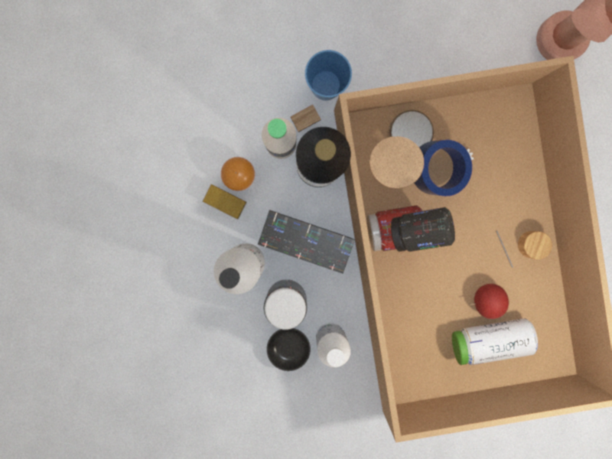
Query: For the log: distance between the can at (412, 127) and pixel (362, 396) (metres)?
Result: 0.53 m
Query: For the log: distance between pixel (85, 381) and the block at (224, 201) (metres)?
Result: 0.45 m
Query: For the log: distance between pixel (408, 305) and the bottle at (239, 268) (metres)?
Result: 0.41 m
